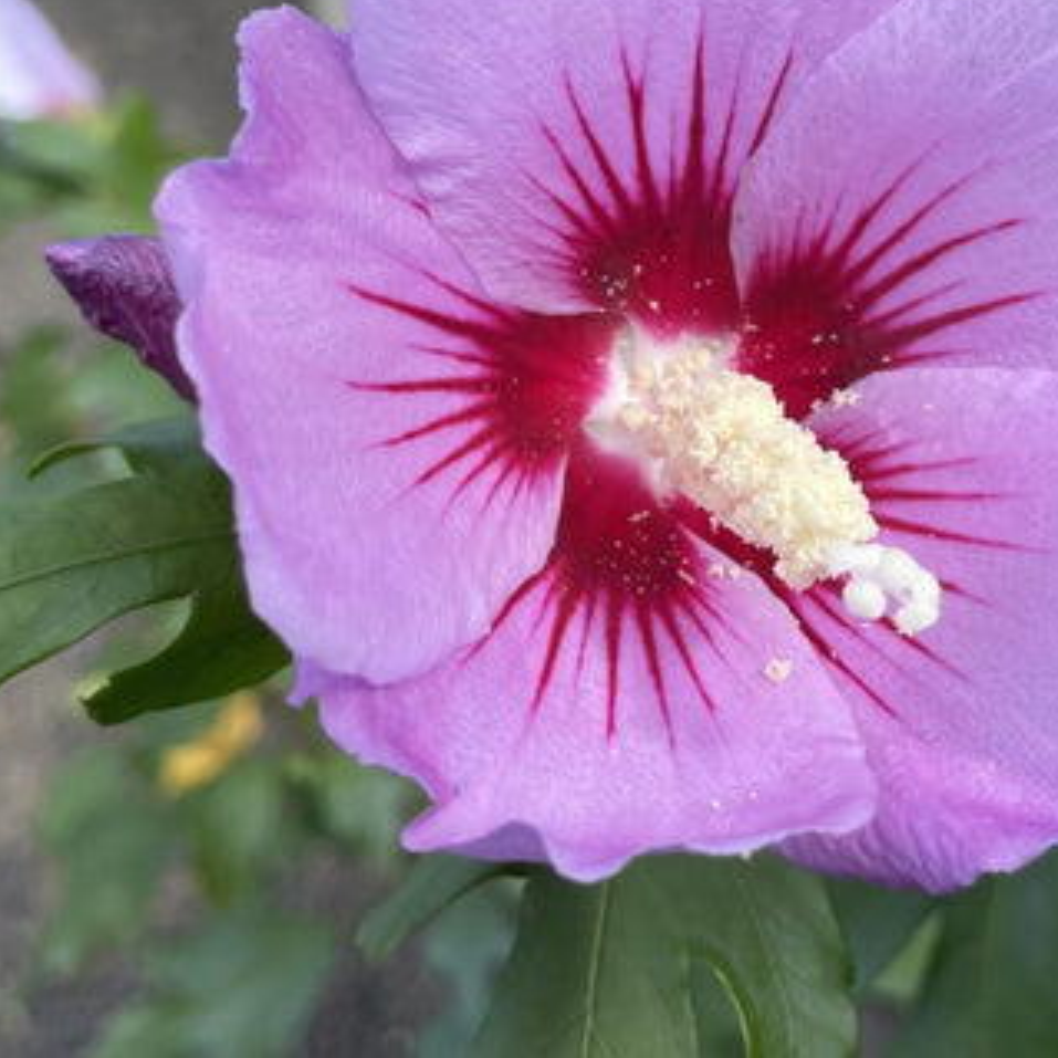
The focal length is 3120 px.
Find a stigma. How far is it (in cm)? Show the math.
Location: (757, 475)
Edges: (615, 356), (933, 621)
Size in pixels = √((933 − 615)² + (621 − 356)²) = 414 px
Real size ≈ 3.5 cm
Depth = focal length × real size / size in pixels = 3120 × 3.5 / 414 = 26.4 cm
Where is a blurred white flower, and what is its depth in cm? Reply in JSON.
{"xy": [4, 48], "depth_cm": 50.5}
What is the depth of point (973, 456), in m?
0.256
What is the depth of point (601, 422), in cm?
26.8
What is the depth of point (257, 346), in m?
0.230
